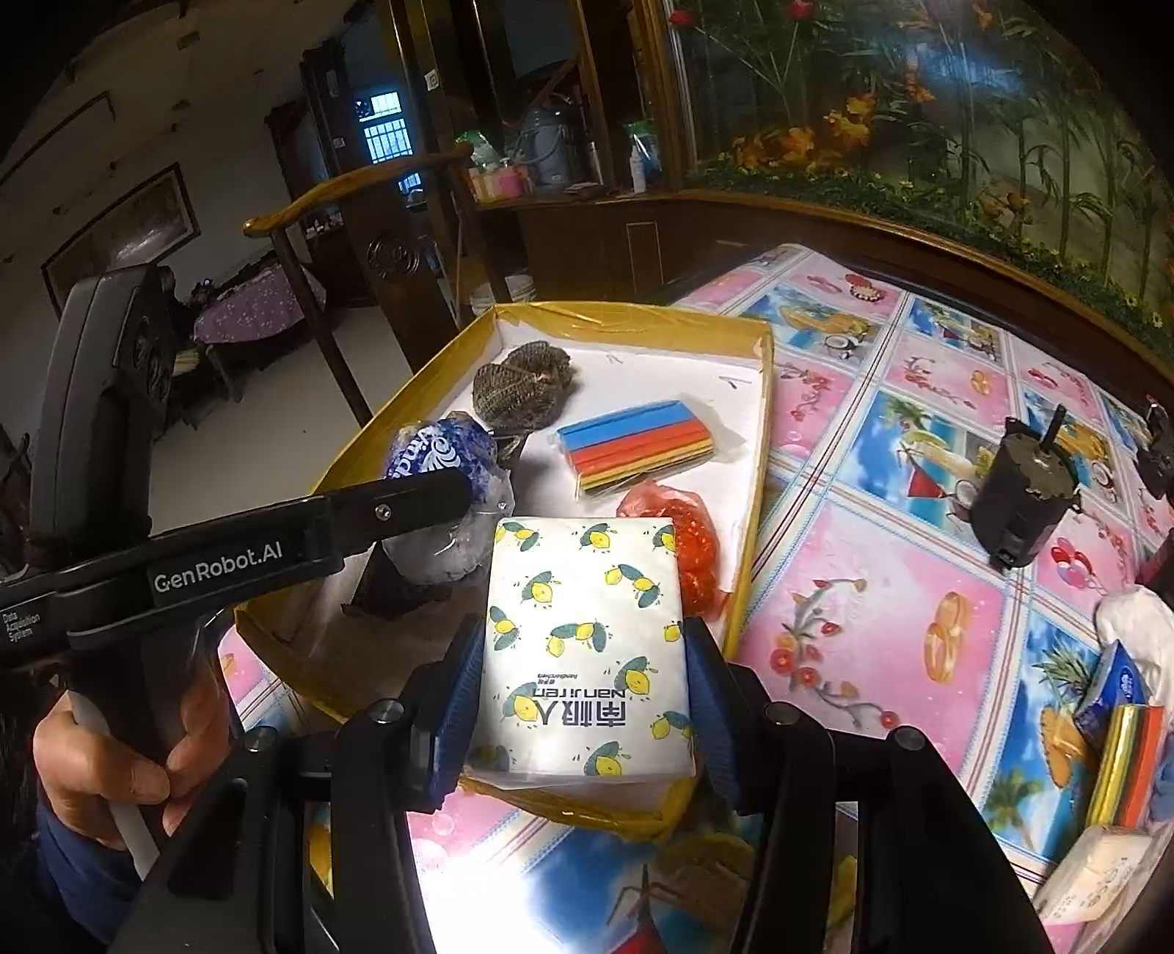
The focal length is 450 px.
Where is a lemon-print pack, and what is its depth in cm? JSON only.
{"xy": [585, 690], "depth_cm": 9.9}
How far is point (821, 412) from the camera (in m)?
0.29
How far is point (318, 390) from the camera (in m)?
2.36
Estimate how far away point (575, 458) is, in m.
0.25
